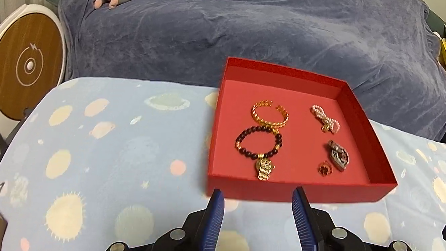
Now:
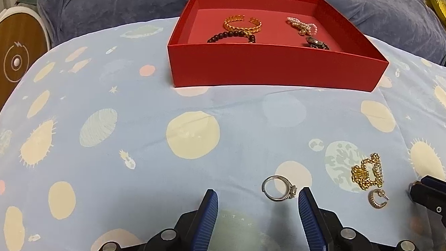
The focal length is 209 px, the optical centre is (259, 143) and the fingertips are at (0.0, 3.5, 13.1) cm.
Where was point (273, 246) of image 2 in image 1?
out of view
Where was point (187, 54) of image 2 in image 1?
[224, 180]
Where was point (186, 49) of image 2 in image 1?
[224, 178]
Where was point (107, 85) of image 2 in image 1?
[137, 176]
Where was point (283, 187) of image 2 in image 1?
out of view
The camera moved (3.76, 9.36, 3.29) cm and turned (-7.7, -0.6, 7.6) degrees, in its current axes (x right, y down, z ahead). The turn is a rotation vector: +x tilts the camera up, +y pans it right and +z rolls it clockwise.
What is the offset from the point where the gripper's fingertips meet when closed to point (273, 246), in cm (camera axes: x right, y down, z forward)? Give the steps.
In image 1: out of view, so can't triangulate
Depth by eye ≈ 12.4 cm
Right of the camera ≈ 0.9 cm
Down from the camera ≈ 6.7 cm
Offset = (right, down, depth) - fingertips = (0.9, 6.7, 12.4) - (0.0, 3.5, 13.1) = (0.9, 3.2, -0.7) cm
Between the fingers? no
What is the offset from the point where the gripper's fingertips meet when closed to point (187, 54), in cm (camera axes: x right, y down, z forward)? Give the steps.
In image 1: (224, 180)
Lens distortion: too large to triangulate
Depth by eye ≈ 16.6 cm
Right of the camera ≈ -6.4 cm
Down from the camera ≈ -7.9 cm
Offset = (right, down, depth) - fingertips = (-6.4, -7.9, 16.6) - (0.0, 3.5, 13.1) = (-6.4, -11.4, 3.5) cm
Between the fingers? no
